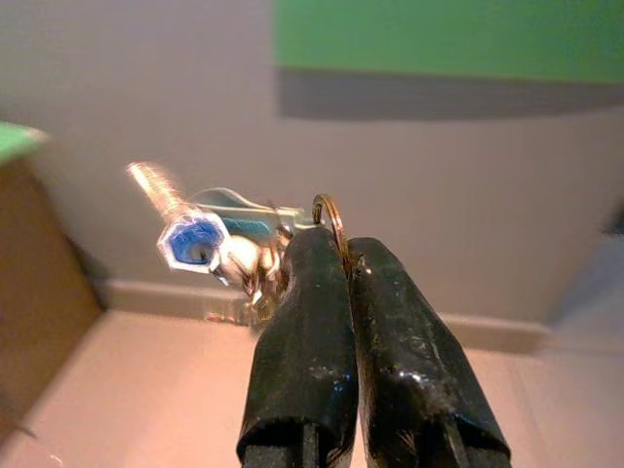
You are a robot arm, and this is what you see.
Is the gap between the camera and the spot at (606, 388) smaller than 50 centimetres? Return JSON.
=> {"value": false}
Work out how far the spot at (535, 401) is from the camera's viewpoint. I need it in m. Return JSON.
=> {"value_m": 0.830}
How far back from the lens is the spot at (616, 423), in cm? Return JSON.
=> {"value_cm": 80.5}
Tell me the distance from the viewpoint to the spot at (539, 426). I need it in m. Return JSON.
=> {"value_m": 0.796}
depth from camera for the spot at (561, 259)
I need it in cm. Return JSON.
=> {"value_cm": 79.1}
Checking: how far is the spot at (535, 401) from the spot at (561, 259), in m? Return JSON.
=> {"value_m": 0.311}
